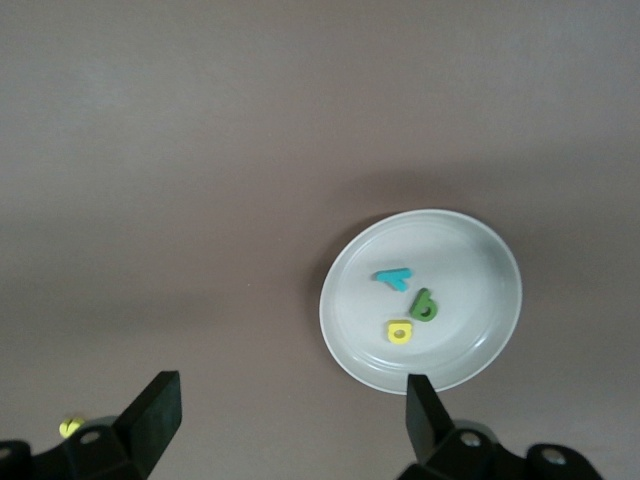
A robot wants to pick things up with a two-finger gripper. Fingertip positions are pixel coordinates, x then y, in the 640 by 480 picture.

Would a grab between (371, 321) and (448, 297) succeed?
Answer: Yes

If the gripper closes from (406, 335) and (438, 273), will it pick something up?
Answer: No

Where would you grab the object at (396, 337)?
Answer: [[397, 300], [431, 328]]

